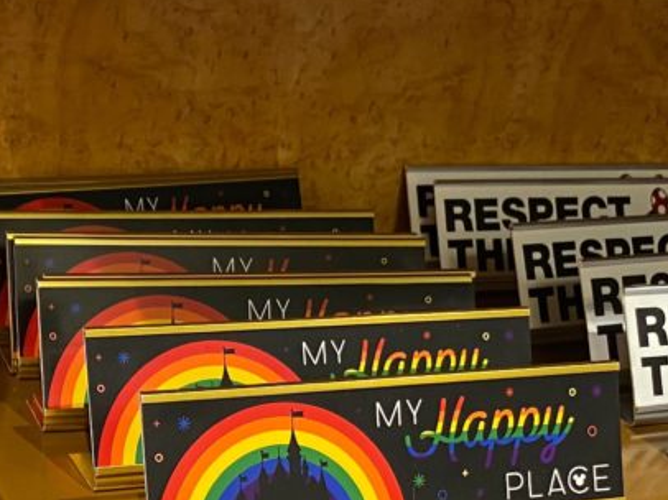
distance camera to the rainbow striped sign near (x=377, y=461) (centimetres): 83.8
